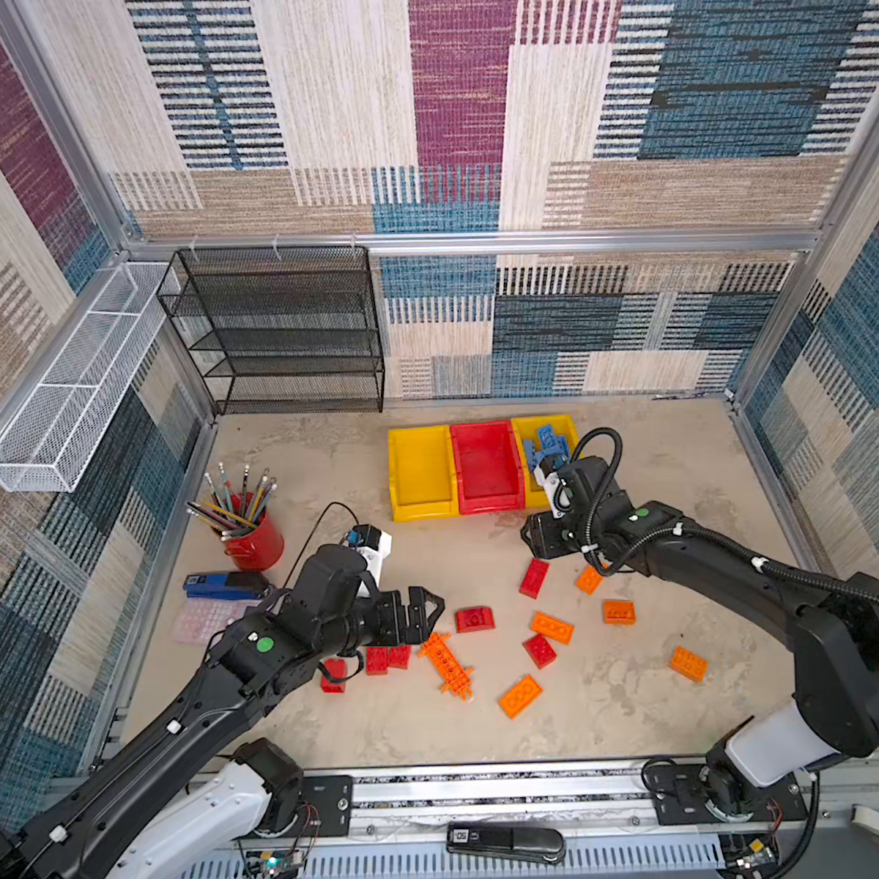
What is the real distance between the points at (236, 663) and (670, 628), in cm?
68.5
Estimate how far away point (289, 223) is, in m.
0.94
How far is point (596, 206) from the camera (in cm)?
93.3
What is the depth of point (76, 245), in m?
0.85
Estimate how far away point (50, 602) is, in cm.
78.0
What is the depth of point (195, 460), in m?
1.21
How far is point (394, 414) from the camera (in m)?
1.22
